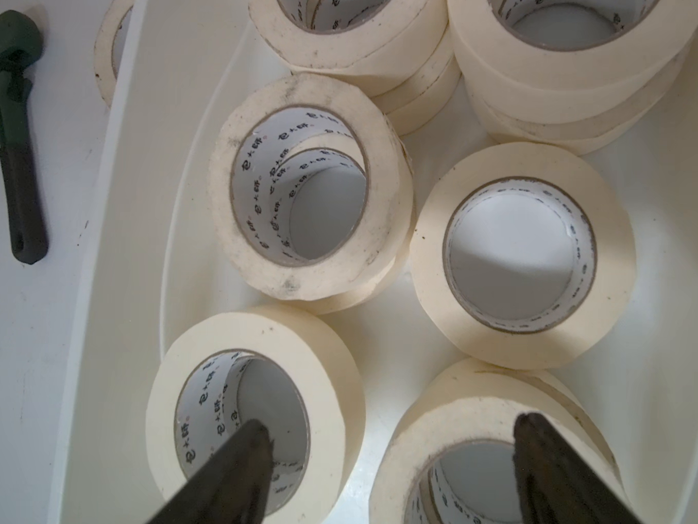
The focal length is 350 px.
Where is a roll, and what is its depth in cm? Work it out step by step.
Location: (270, 346)
Edges: (164, 358), (347, 477)
Span in the image = √((347 - 164)² + (477 - 358)²) = 218 px
Physical span ≈ 11.7 cm
Distance = focal length · physical span / span in the image = 350 · 11.7 / 218 = 18.8 cm
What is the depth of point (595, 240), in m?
0.183
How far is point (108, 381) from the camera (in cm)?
20.6
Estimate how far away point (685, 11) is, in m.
0.146
